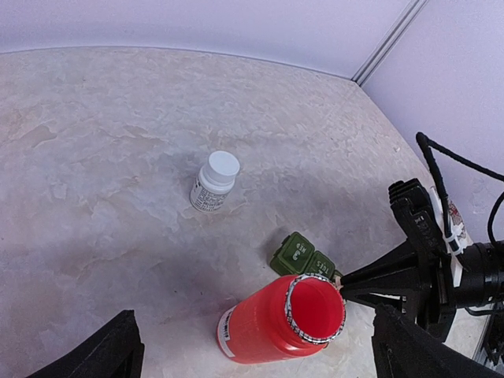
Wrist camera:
- Suppose one were moved onto the camera's line of sight to the other, both keeping their distances. Which of the small white bottle @ column 214, row 184 or the red pill bottle @ column 287, row 320 would be blocked?
= the small white bottle
- Turn the image a quarter turn anticlockwise: which of the small white bottle @ column 214, row 184 or the red pill bottle @ column 287, row 320 is then nearer the right-hand edge?
= the red pill bottle
- Advising a photographer using on-camera flash on two matching objects: which risks being overexposed, the red pill bottle @ column 287, row 320 or the small white bottle @ column 214, row 184?
= the red pill bottle
